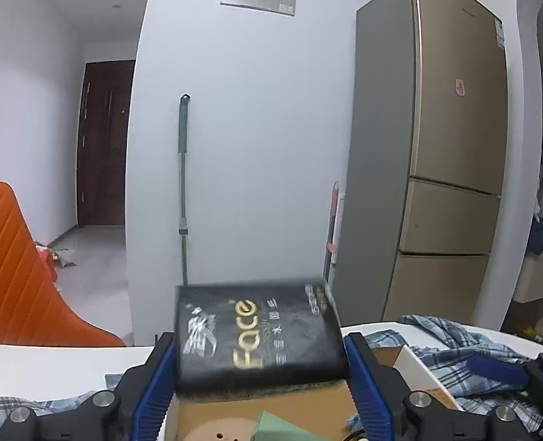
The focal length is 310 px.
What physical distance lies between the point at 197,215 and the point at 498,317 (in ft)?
5.463

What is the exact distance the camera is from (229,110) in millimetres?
1216

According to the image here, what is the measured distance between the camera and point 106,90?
3.236 m

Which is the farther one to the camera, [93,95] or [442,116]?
[93,95]

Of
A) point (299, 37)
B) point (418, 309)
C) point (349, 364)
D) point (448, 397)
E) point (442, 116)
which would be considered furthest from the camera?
point (299, 37)

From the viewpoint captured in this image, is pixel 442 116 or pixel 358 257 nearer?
pixel 442 116

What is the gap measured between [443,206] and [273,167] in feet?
2.303

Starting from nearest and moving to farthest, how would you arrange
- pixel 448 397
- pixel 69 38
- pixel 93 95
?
pixel 448 397 → pixel 69 38 → pixel 93 95

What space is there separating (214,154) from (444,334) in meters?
1.071

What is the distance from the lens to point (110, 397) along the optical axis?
0.210 feet

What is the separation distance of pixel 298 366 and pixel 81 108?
4212 mm

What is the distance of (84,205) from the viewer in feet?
11.339

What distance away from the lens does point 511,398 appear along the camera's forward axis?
0.238 metres

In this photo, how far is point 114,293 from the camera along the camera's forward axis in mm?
1985

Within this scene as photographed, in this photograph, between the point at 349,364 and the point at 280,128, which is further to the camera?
the point at 280,128

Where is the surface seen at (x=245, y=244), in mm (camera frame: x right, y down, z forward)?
(-113, 104, 1342)

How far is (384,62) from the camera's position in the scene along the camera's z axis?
3.400ft

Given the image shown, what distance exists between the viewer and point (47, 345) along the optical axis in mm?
612

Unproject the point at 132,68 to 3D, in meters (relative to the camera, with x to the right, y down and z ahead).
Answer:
(-1.682, -1.945, 3.243)

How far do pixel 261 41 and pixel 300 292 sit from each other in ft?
4.383

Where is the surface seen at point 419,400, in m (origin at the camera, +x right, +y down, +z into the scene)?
(0.042, 0.048, 0.067)

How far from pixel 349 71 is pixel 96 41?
11.496 ft

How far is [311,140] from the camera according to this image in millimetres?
1320
